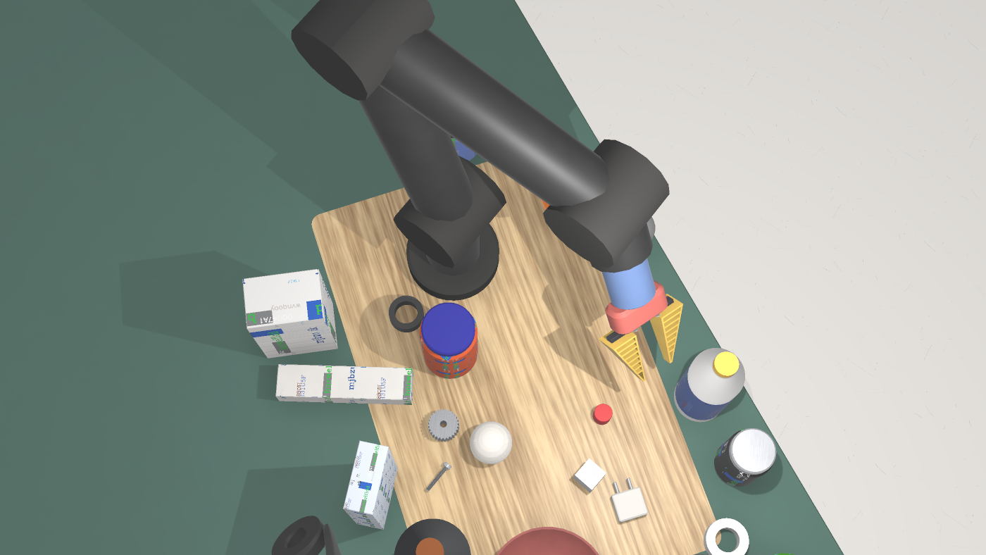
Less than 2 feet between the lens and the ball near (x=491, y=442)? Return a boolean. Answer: False
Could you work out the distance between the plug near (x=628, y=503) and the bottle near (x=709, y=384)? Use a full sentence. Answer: A string stretched from the plug near (x=628, y=503) to the bottle near (x=709, y=384) would measure 0.7 feet.
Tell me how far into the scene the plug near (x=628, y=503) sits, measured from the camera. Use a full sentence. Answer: The distance from the camera to the plug near (x=628, y=503) is 5.5 feet.
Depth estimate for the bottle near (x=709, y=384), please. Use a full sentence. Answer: The distance from the camera to the bottle near (x=709, y=384) comes out to 5.1 feet.
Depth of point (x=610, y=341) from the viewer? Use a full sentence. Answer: The distance from the camera to point (x=610, y=341) is 4.9 feet.
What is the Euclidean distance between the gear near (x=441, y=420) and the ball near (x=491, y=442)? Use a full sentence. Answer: A string stretched from the gear near (x=441, y=420) to the ball near (x=491, y=442) would measure 0.3 feet.
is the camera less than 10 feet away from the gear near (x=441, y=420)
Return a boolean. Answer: True
